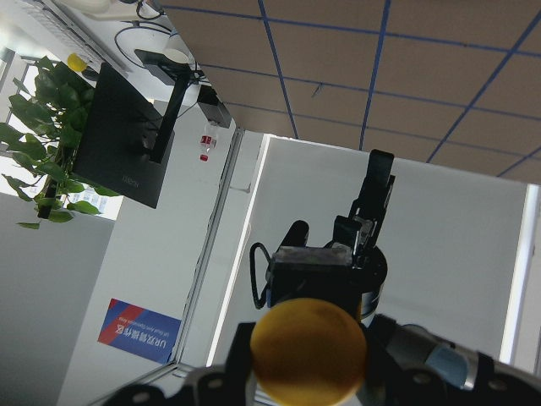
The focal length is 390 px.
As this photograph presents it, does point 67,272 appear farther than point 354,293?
Yes

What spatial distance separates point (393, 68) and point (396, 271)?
1.846m

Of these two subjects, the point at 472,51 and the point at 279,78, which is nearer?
the point at 472,51

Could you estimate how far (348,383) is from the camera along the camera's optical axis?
0.422 feet

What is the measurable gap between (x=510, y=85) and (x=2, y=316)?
3.368 metres

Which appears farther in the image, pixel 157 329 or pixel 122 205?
pixel 122 205

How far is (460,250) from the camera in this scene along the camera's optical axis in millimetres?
2456

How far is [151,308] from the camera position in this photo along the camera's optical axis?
8.614ft

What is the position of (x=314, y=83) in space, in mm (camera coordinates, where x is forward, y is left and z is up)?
(1035, -110, 315)

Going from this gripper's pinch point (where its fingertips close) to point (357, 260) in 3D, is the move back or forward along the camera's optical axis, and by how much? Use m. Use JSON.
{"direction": "forward", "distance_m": 0.194}

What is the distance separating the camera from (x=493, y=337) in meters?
2.328

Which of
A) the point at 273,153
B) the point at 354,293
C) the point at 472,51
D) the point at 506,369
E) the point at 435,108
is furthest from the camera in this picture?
the point at 273,153

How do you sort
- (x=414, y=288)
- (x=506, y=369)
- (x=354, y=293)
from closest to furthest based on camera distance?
(x=354, y=293)
(x=506, y=369)
(x=414, y=288)

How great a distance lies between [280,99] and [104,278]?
211.8 cm

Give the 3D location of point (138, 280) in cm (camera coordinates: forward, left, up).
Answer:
(268.1, 91.4, -52.7)

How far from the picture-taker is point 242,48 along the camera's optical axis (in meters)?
0.946

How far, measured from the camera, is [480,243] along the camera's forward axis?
2444mm

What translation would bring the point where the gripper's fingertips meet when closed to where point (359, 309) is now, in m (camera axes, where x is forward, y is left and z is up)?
(0.018, -0.028, 0.009)

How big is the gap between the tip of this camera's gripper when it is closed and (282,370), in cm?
3.2

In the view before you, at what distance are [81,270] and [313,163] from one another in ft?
5.980

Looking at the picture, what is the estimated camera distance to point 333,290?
18.4 cm

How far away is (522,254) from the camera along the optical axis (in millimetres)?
2383

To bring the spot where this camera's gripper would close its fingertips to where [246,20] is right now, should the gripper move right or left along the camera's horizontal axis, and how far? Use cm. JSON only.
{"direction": "left", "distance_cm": 6.7}

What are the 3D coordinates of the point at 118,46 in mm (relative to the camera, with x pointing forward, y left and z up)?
(1246, 487, 495)

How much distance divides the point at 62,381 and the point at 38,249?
957 millimetres

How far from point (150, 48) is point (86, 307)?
2160 millimetres

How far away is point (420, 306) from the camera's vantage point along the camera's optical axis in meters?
2.427
